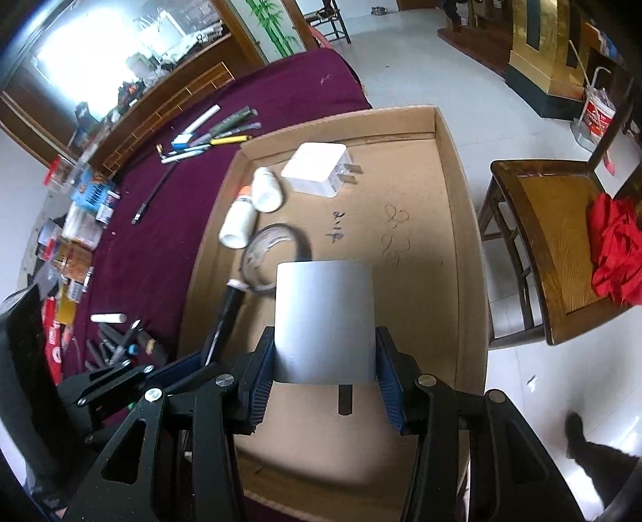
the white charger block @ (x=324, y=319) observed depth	103 mm
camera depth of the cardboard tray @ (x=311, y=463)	135 mm
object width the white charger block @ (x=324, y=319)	43 mm
